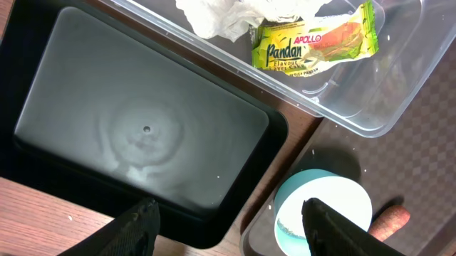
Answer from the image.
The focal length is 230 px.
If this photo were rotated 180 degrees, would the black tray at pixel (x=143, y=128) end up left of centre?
no
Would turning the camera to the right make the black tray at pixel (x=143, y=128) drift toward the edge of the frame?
yes
